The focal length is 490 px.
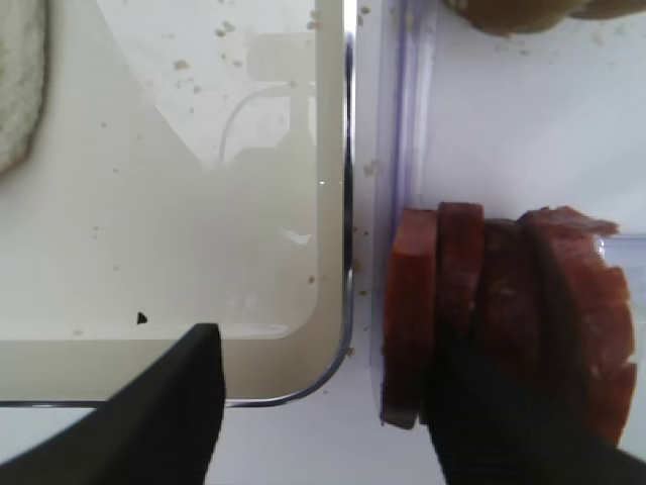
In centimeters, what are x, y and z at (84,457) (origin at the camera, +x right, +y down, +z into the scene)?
(-3.3, 3.1, 6.7)

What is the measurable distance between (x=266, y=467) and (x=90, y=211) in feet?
0.400

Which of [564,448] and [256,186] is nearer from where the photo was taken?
[564,448]

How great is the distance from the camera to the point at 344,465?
0.201 metres

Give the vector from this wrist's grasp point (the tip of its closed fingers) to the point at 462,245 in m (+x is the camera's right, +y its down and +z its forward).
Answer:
(0.033, -0.029, 0.000)

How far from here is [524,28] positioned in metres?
0.102

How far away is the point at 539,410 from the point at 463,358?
0.022 metres

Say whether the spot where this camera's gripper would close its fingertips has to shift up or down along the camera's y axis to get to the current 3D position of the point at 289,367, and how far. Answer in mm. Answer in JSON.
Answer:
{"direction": "down", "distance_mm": 19}

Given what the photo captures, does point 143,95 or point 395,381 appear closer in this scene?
point 395,381

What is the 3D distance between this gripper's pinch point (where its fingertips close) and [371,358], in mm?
71

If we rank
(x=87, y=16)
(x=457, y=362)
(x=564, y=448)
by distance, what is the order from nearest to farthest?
1. (x=564, y=448)
2. (x=457, y=362)
3. (x=87, y=16)

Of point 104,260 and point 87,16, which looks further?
point 104,260

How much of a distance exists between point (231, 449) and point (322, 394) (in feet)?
0.365

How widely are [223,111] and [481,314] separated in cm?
9.8

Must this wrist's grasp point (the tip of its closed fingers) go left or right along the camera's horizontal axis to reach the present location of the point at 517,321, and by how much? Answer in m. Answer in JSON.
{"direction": "right", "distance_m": 0.046}

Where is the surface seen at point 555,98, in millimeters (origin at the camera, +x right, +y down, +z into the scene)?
(71, -40, 154)

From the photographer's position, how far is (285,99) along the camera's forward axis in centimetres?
15.5

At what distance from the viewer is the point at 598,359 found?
105 mm

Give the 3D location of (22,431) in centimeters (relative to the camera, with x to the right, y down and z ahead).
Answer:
(-12.0, 8.1, 19.7)

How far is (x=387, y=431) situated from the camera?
196 mm

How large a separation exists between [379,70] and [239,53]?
4.3 centimetres

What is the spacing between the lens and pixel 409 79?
0.502 feet

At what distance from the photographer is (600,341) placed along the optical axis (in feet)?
0.346

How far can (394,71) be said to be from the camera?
0.500ft

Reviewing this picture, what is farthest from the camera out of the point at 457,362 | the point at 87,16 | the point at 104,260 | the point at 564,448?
the point at 104,260

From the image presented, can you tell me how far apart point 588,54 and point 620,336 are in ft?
0.293

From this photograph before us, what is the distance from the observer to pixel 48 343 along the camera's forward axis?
182mm
